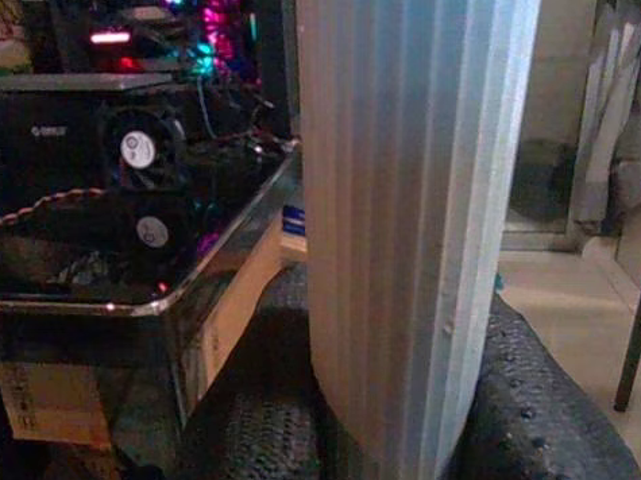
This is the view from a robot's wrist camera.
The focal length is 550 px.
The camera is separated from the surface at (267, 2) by 910 mm.
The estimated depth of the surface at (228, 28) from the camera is 1072 mm.
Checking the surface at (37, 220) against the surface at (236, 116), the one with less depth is the surface at (37, 220).
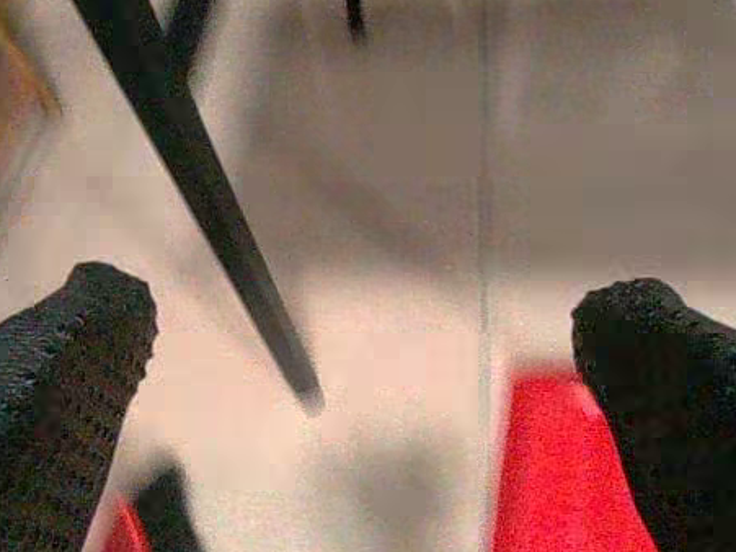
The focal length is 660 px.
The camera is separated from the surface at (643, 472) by 90 mm.
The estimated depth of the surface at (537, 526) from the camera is 693 mm.
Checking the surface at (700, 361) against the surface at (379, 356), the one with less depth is the surface at (700, 361).
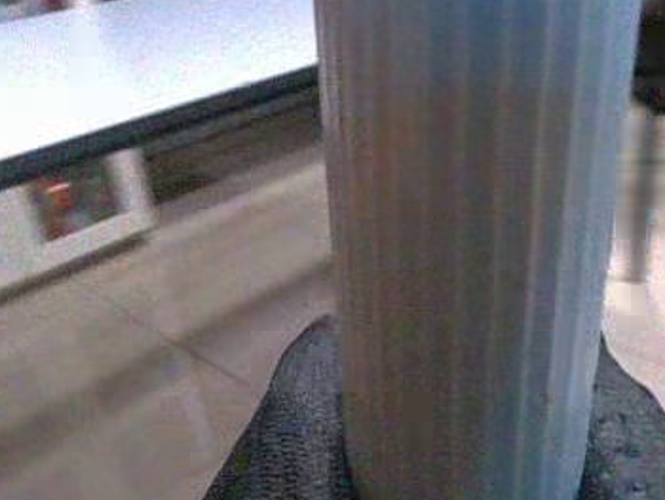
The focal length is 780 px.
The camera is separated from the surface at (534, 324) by 57 mm.
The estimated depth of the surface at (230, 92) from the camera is 783 mm.
